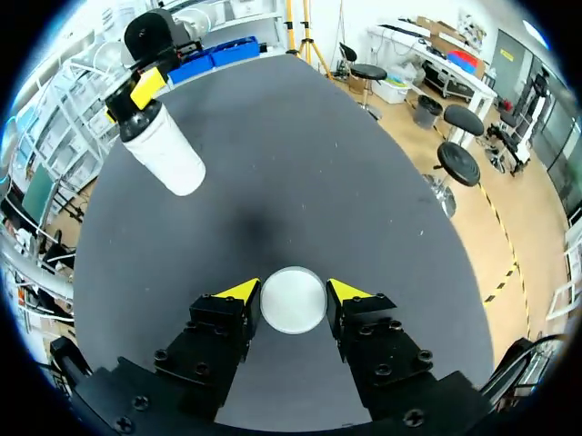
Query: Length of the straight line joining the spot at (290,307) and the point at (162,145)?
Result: Estimated: 7.7 inches.
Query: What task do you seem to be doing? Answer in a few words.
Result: gripping a round white object
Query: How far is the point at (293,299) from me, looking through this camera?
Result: Depth: 3.6 inches.
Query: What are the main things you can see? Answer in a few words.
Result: grey table, white cylindrical container, round white object, grippers, stools, blue bins
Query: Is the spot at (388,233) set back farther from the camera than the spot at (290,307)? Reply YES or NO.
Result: YES
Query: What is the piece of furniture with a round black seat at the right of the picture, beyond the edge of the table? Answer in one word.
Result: stool
